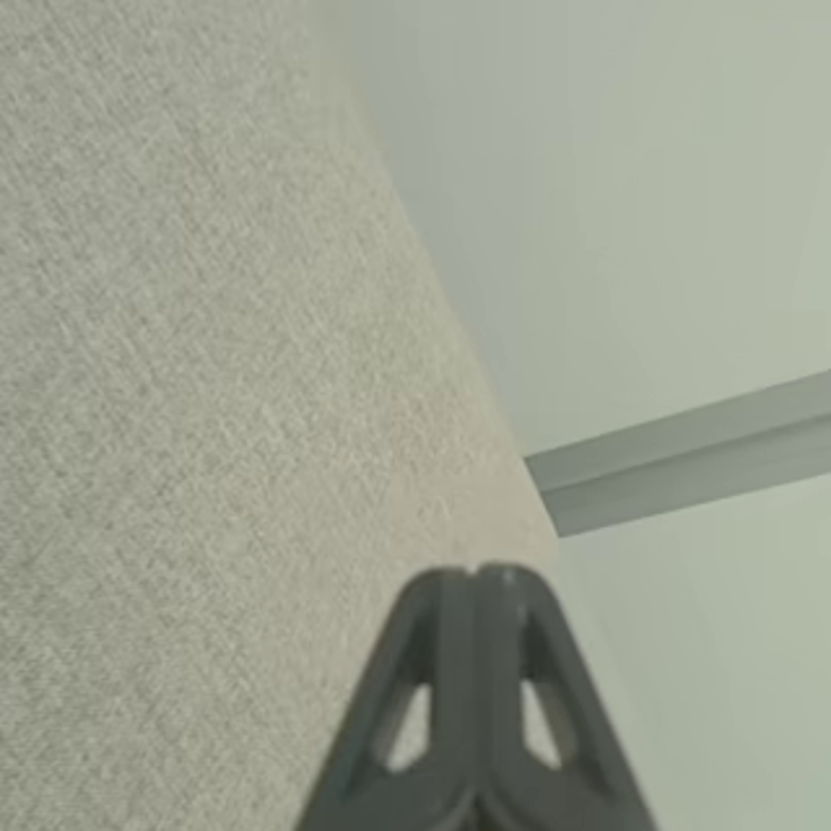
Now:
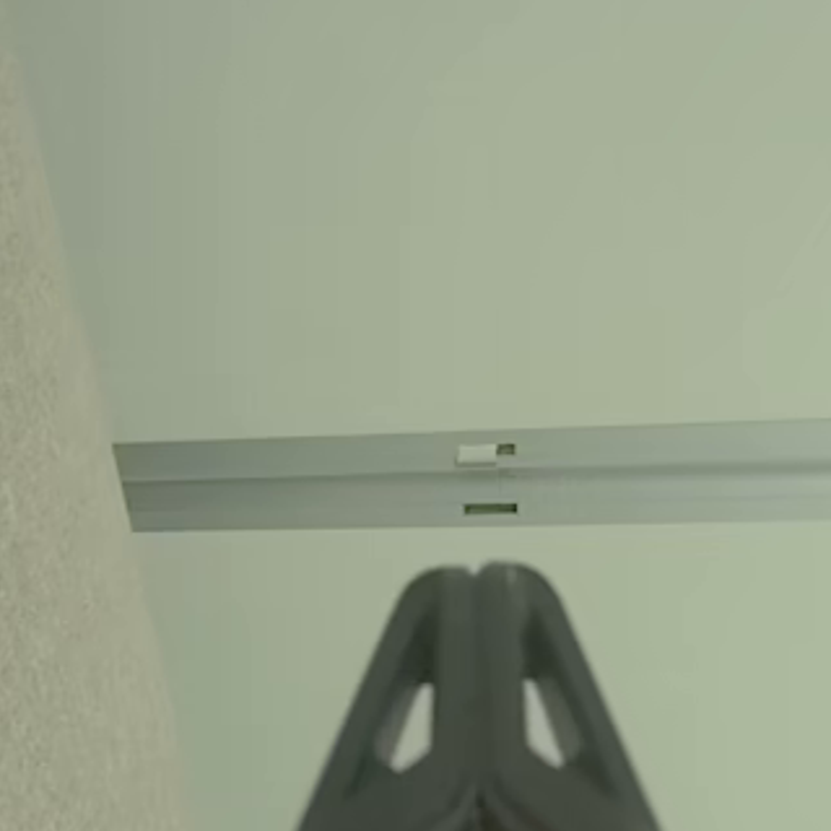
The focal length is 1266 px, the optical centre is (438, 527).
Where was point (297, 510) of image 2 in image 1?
[698, 484]
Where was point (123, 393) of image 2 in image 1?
[529, 398]
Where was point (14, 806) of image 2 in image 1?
hidden
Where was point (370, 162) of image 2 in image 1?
[695, 119]
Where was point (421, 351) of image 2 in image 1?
[791, 293]
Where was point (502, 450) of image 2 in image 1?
out of view
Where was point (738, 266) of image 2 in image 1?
out of view
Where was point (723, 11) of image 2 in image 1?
out of view
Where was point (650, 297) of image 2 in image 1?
out of view
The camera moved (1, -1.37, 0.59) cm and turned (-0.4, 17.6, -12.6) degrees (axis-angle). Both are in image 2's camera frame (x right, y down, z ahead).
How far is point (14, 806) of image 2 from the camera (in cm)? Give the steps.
In image 1: hidden, so can't triangulate
Depth by eye ~ 34.4 cm
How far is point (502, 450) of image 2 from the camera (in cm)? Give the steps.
In image 1: out of view, so can't triangulate
Depth by eye ~ 80.1 cm
